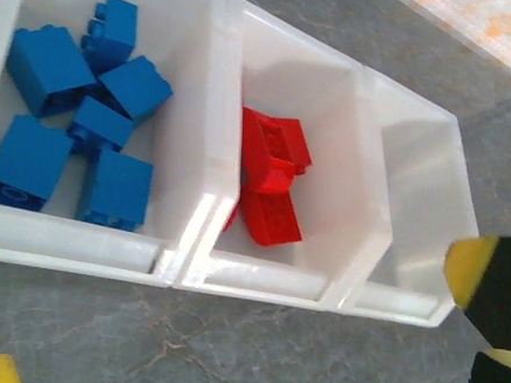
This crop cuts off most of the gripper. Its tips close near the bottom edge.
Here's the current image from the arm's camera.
What's the approach-axis offset to the blue brick near column 115, row 195 from the fingertips?
1. 67 millimetres
2. 161 millimetres
3. 103 millimetres
=> 2.
how far the blue lego near column 24, row 173 from gripper fingers
1. 180 millimetres
2. 110 millimetres
=> 1.
Which way is the blue brick near column 115, row 195 from the fingertips, left or right, and how far?
1. right 70 millimetres
2. left 70 millimetres
=> 2.
